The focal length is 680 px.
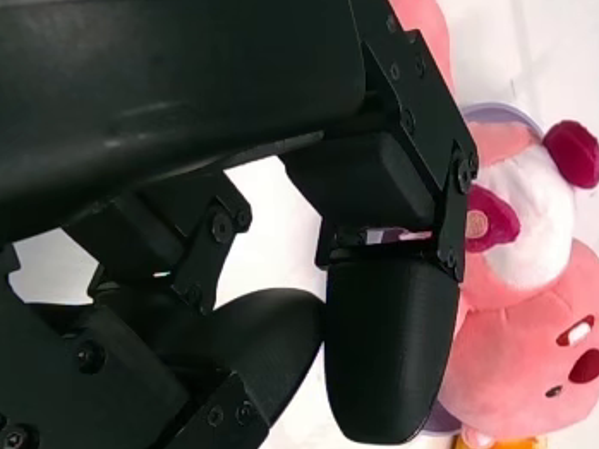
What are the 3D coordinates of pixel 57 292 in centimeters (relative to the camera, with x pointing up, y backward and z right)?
(-2.5, -25.9, -8.8)

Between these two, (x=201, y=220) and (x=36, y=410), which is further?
(x=201, y=220)

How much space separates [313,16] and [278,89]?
0.041 ft

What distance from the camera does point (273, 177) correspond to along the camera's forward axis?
12.40 inches

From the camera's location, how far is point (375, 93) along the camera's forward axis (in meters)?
0.117

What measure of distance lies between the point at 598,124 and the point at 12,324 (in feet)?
1.711

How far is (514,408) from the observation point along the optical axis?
1.095ft

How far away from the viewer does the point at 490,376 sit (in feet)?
1.077

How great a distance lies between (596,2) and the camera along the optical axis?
0.485 meters

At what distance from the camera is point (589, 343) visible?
33.1cm

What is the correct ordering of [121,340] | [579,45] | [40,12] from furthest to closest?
[579,45]
[121,340]
[40,12]

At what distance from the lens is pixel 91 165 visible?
70 millimetres

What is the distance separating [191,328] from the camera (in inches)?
4.47

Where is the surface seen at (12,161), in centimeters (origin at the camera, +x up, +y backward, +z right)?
(0.6, -6.6, -2.6)

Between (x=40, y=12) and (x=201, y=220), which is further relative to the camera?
(x=201, y=220)

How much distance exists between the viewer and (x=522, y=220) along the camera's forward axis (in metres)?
0.303

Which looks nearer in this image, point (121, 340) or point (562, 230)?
point (121, 340)

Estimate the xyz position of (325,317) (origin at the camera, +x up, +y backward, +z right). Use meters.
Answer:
(-0.018, -0.128, 0.005)

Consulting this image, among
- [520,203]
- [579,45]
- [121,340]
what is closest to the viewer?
[121,340]

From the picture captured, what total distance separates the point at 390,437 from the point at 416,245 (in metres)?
0.036

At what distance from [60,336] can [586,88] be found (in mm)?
492

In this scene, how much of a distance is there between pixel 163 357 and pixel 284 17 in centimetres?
5.4
